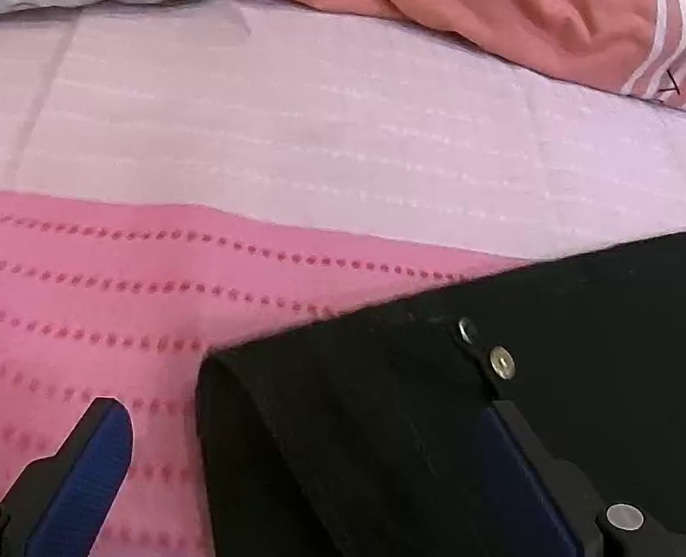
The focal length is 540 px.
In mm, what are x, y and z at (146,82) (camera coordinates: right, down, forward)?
(-88, -89, 221)

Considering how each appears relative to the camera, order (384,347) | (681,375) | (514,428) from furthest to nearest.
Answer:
(681,375), (384,347), (514,428)

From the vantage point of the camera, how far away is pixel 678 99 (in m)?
0.342

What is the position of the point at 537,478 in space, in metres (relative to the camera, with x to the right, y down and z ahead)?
(0.035, 0.035, 0.086)

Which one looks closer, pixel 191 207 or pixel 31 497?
pixel 31 497

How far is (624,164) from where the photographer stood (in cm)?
28.9

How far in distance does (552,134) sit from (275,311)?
196mm

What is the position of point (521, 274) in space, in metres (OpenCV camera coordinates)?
(0.071, -0.001, 0.207)

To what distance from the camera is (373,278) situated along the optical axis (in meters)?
0.199

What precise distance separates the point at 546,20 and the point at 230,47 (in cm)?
19.1

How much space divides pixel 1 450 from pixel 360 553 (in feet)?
0.338

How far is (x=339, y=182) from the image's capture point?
0.219 m

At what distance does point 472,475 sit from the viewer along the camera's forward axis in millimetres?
154

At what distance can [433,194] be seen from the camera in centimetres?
22.9

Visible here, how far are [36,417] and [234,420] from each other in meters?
0.060

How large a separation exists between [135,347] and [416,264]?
0.356 feet

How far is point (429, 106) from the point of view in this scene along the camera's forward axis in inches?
10.28

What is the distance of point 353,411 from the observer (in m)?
0.155

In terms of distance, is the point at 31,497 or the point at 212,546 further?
the point at 212,546

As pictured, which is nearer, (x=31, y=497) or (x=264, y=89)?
(x=31, y=497)

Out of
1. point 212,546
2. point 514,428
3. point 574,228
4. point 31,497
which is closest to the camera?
point 31,497

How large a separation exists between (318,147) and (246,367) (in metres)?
0.110

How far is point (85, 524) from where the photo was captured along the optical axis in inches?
3.20
